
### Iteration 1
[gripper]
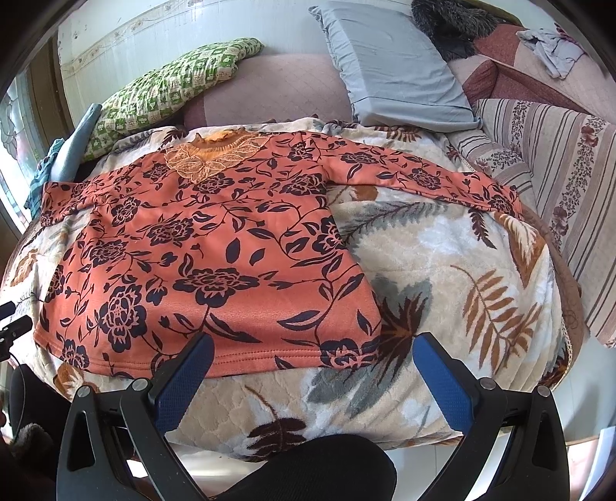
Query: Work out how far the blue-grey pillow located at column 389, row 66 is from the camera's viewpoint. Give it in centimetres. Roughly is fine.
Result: 44 cm.
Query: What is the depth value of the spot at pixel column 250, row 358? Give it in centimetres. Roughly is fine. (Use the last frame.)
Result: 20 cm.
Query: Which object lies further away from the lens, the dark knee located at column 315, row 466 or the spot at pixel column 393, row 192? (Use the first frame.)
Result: The spot at pixel column 393, row 192.

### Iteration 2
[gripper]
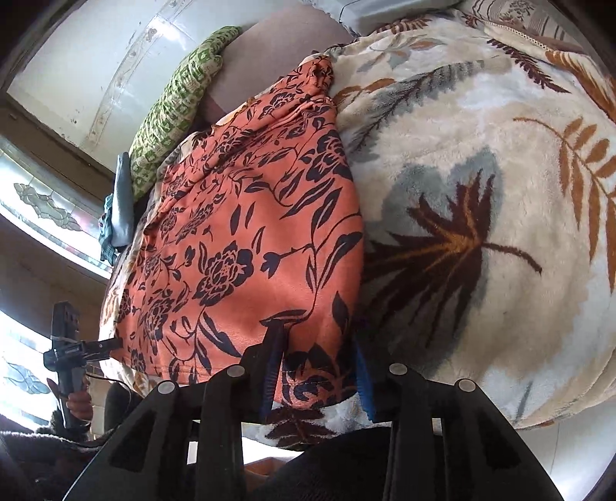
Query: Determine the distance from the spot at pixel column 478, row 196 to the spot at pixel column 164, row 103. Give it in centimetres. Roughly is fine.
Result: 81 cm.

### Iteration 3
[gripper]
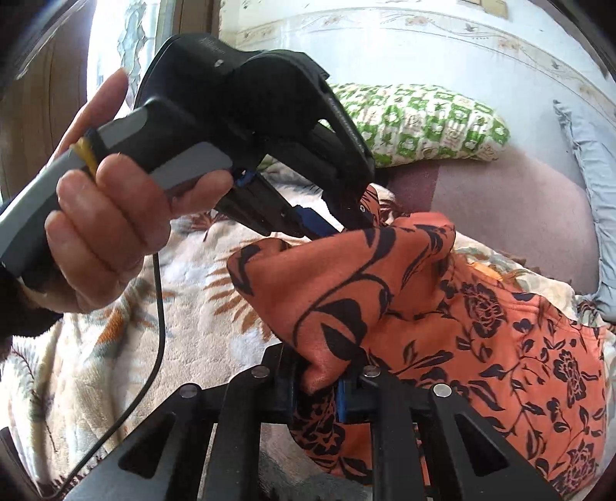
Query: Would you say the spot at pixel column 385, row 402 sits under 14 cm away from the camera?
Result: Yes.
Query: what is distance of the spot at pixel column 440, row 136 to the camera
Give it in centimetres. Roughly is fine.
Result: 31 cm.
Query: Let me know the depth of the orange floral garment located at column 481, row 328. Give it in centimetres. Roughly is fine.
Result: 18 cm.
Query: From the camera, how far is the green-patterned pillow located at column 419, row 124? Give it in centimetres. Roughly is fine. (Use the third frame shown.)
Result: 31 cm.
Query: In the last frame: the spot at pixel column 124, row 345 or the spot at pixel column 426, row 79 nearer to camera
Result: The spot at pixel column 124, row 345.
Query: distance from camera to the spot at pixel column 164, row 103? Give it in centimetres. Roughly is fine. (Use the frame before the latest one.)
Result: 50 cm.
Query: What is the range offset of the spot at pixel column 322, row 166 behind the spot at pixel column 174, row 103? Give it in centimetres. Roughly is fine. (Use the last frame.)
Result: 5 cm.
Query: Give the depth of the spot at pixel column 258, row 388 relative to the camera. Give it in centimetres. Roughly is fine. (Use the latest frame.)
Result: 7 cm.
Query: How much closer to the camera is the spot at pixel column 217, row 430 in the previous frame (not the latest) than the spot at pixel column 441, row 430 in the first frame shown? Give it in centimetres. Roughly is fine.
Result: 13 cm.
